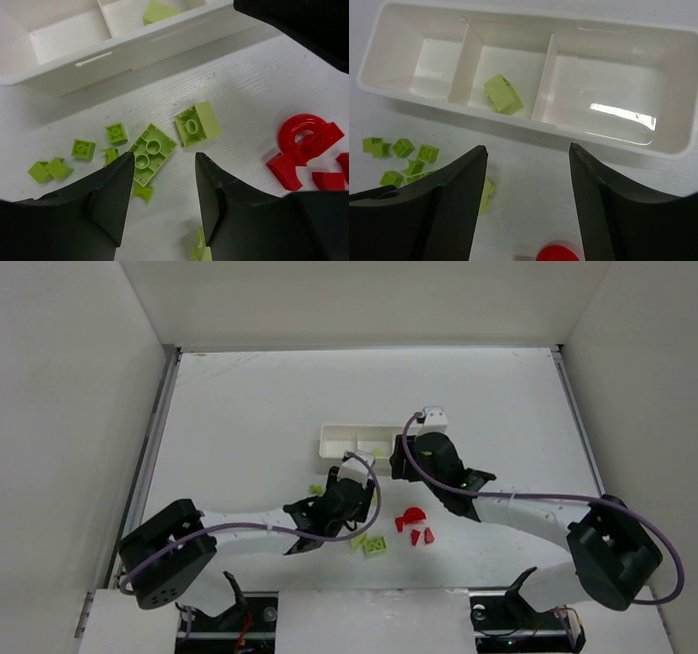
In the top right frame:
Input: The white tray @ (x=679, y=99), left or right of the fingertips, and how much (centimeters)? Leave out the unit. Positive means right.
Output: 12.0
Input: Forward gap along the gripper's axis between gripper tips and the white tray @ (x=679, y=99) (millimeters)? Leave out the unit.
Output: 51
